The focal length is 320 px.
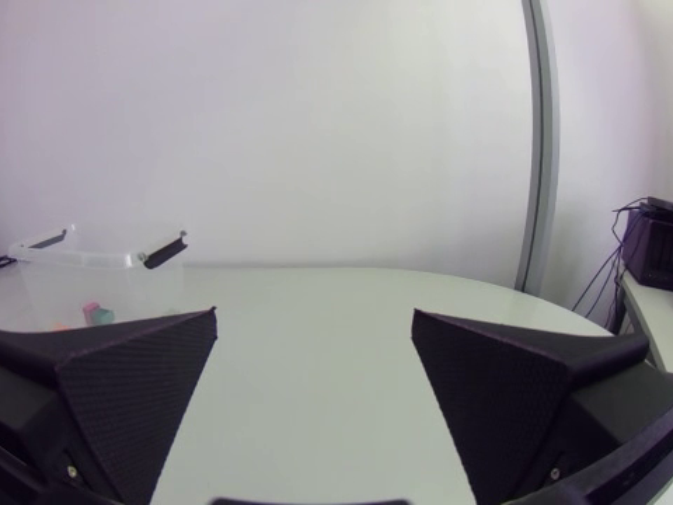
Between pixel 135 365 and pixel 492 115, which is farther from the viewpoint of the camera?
pixel 492 115

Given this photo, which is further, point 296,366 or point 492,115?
point 492,115

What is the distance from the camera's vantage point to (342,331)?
0.514m

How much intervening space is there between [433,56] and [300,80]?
0.362 metres

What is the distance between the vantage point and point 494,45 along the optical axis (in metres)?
0.703

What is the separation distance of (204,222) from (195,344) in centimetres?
73.3

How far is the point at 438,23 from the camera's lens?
0.669 m

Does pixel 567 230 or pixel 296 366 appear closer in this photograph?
pixel 296 366

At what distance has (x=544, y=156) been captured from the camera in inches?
22.79

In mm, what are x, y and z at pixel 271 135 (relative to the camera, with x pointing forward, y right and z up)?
(716, -154, 280)

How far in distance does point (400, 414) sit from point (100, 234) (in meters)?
0.557

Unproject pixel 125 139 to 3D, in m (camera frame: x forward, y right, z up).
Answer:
(0.657, -0.545, 0.288)

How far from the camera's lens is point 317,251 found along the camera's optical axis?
82.3 centimetres

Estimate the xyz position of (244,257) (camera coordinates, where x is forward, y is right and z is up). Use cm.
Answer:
(80.1, -23.6, -1.4)

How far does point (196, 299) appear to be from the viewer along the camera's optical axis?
1.959 feet

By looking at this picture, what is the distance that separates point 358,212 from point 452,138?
32.8cm

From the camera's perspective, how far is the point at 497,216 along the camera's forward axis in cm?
86.5

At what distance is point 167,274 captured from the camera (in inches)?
16.13

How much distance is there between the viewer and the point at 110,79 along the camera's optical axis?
594 millimetres

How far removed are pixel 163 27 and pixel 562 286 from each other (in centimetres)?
156.4

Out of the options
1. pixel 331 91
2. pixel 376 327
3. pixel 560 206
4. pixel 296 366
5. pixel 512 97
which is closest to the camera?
pixel 296 366

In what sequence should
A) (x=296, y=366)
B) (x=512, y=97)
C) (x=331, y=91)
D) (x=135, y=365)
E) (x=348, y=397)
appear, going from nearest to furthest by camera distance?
(x=135, y=365) → (x=348, y=397) → (x=296, y=366) → (x=331, y=91) → (x=512, y=97)

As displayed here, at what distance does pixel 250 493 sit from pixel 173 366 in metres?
0.233
